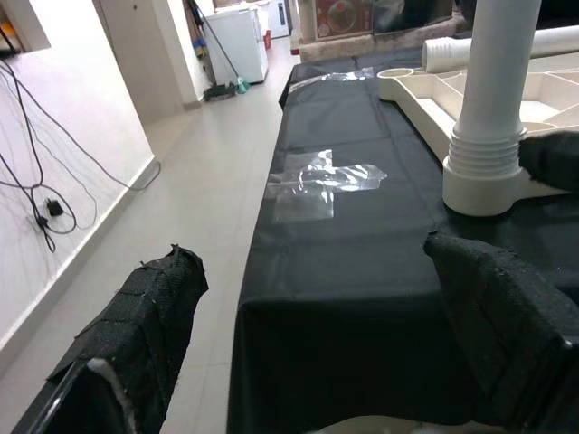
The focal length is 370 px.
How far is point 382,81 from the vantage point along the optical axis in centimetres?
53.6

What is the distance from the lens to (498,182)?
0.251 meters

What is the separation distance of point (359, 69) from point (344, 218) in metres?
0.526

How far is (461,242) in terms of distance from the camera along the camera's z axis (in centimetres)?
8.9

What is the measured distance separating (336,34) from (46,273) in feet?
4.162

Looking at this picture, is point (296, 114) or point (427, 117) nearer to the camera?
point (427, 117)

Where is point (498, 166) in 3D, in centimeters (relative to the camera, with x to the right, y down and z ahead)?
(13.8, -3.5, 24.9)

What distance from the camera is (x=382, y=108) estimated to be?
0.512 metres

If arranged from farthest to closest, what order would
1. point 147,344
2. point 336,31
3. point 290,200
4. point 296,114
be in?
point 336,31
point 296,114
point 290,200
point 147,344

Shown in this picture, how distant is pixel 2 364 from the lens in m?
1.083

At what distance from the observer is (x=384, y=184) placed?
1.091 feet

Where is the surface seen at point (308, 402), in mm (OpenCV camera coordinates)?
(9, 120, 241)

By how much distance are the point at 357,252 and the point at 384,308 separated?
0.051m

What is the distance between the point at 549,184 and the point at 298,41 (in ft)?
3.562

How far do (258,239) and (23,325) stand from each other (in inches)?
49.11

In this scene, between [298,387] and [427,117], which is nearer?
[298,387]

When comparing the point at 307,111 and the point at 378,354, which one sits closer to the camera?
the point at 378,354

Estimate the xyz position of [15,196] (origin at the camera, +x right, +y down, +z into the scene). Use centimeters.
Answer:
(-91.2, -7.4, 120.1)

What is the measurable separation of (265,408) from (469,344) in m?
0.189

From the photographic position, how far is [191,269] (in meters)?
0.092

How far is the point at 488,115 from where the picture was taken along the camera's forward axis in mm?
241

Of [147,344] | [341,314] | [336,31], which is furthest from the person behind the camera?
[336,31]

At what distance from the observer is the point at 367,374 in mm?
230
